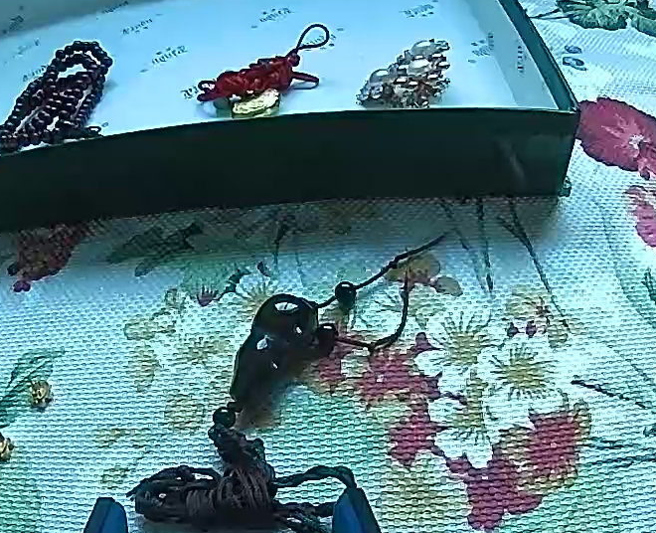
In this image, the depth of the point at x=341, y=445 is roughly 14.5 centimetres.
Comparing how far the point at x=149, y=285 and the point at x=267, y=477 are from the camera, the farther is the point at x=149, y=285.
Measured from the camera, the farther of the point at x=616, y=493 and the point at x=64, y=363 is the point at x=64, y=363.
From where the picture was taken, the point at x=608, y=503 is about 13.0 centimetres away.
The distance between the lens and the point at x=133, y=485 is 14.1 centimetres.
From the point at x=64, y=363 to the point at x=133, y=485 it is 4.8 centimetres.
The distance separating the point at x=608, y=503 and the point at x=267, y=477 is roughly 8.4 centimetres.
